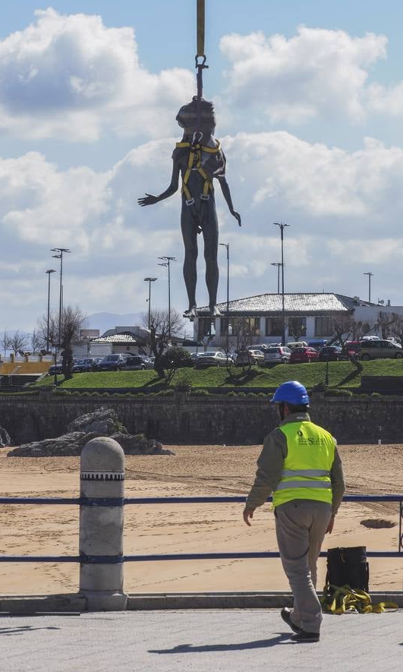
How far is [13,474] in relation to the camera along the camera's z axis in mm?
37601

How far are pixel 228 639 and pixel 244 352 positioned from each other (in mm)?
59957

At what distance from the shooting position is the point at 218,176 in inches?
1076

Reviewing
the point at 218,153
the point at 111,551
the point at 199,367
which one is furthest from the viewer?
the point at 199,367

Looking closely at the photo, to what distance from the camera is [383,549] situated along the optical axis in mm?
17502

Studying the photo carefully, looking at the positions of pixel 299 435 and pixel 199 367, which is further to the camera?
pixel 199 367

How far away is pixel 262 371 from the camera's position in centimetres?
6331

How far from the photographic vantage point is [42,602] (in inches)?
346

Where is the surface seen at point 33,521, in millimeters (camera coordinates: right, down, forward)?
(-3303, 3631, 21849)

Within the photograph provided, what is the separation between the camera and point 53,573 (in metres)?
15.3

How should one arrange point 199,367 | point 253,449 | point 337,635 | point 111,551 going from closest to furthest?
point 337,635 → point 111,551 → point 253,449 → point 199,367

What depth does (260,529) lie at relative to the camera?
20.0m

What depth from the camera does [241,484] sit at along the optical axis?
107 feet

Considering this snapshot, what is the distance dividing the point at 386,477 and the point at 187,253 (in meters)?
11.2

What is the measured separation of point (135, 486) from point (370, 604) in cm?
2338

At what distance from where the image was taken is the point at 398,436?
51.5 meters

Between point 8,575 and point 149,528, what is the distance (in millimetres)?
5707

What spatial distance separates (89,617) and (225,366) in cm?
5837

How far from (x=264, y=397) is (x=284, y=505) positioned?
4580 cm

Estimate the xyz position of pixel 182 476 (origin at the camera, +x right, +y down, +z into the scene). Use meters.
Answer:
(-0.62, 4.56, 36.16)

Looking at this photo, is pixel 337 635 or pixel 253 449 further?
pixel 253 449

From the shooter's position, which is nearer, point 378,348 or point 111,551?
point 111,551

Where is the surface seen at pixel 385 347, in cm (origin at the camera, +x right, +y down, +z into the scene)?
(1116, 69, 6768)
